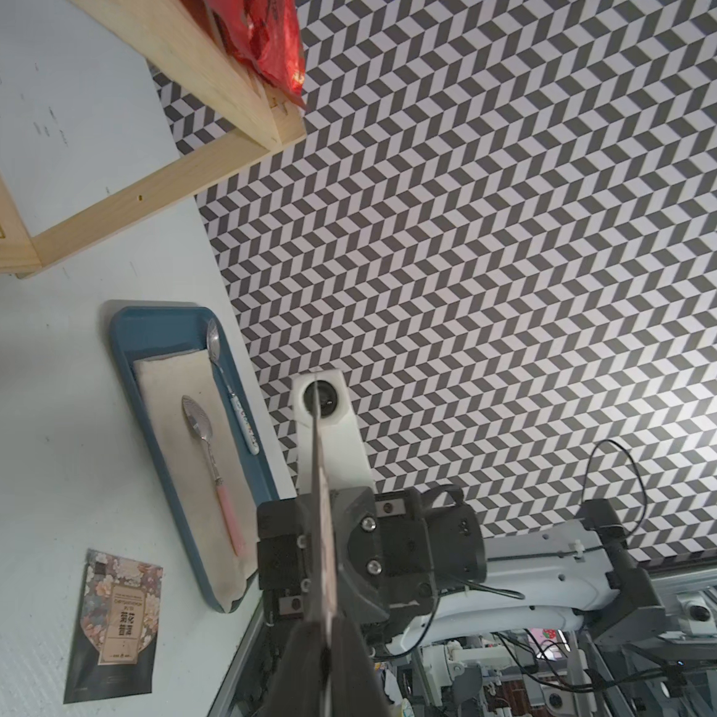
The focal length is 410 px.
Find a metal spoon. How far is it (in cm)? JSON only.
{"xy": [211, 327], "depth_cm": 56.9}
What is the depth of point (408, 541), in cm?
24.4
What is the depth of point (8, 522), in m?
0.259
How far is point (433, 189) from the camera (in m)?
0.614
